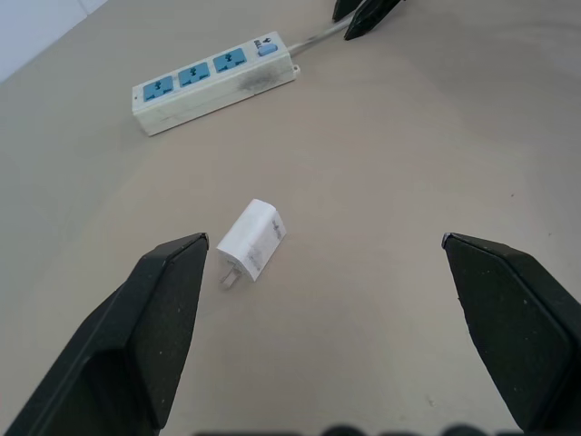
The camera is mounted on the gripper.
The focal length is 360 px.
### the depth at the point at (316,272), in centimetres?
roughly 24.5 centimetres

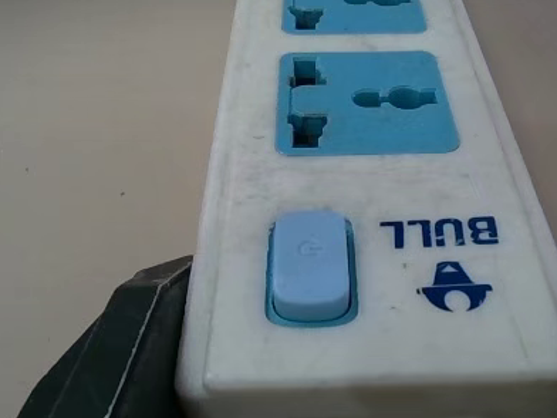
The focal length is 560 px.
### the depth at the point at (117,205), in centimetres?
roughly 14.6 centimetres

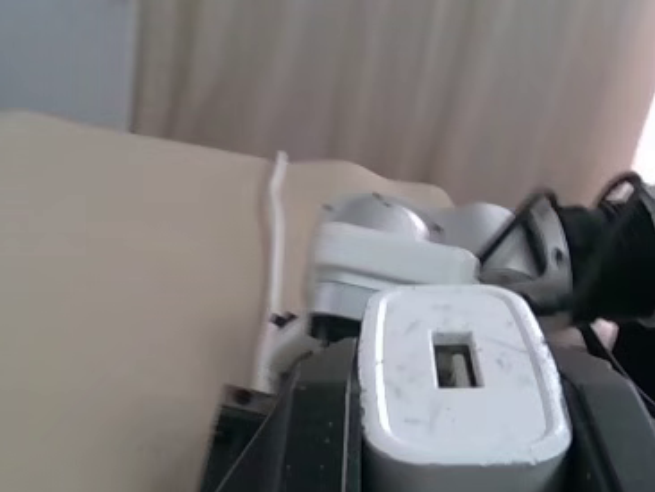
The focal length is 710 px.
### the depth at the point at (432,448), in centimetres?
roughly 6.7 centimetres

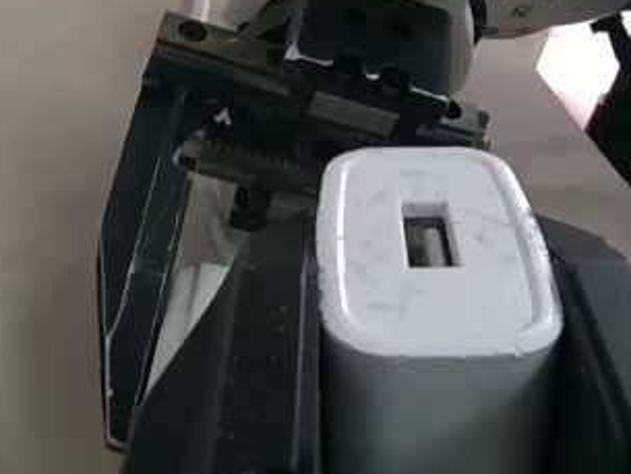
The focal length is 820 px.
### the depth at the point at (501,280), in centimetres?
roughly 7.6 centimetres

